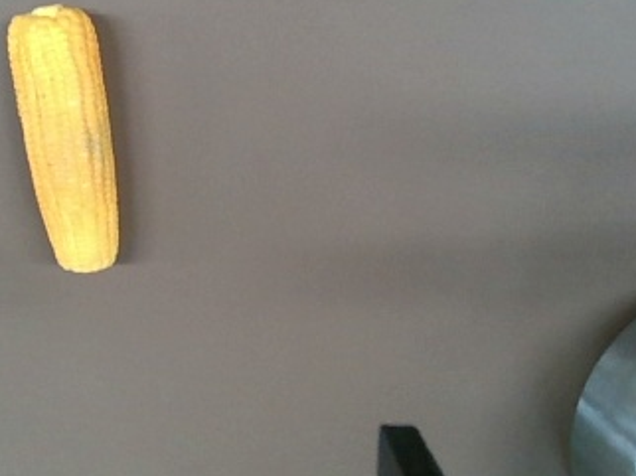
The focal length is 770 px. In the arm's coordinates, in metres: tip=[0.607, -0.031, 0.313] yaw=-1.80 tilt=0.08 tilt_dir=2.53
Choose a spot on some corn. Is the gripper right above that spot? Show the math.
Corn: at (54, 48)
Where the gripper would land: (202, 167)
Error right in the image ≈ -0.077 m
Error up in the image ≈ 0.075 m
Image right, in the arm's axes = (cos(yaw), sin(yaw)) = (cos(-1.80), sin(-1.80)) = (-0.227, -0.974)
Image up, in the arm's axes = (-sin(yaw), cos(yaw)) = (0.974, -0.227)
Move = error right · image right + error up · image up = -0.077 · (-0.227, -0.974) + 0.075 · (0.974, -0.227) = (0.091, 0.058) m
New position = tip + move = (0.607, -0.031) + (0.091, 0.058) = (0.698, 0.027) m
Distance to move = √(0.091² + 0.058²) = 0.108 m
Lined up (within 0.02 m)? 0.108 ≥ 0.02, so no
